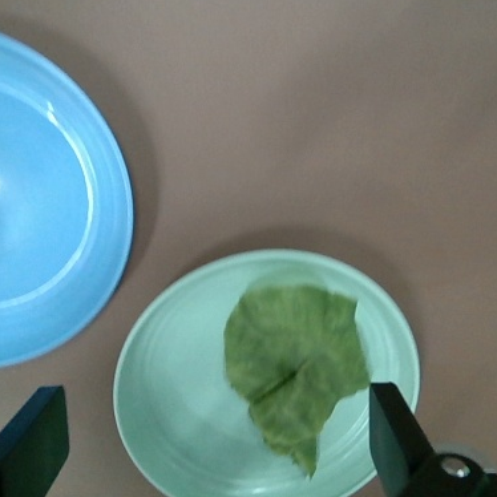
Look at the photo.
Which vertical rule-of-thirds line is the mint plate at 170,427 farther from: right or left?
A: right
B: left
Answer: A
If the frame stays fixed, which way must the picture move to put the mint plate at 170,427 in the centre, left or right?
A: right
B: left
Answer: A
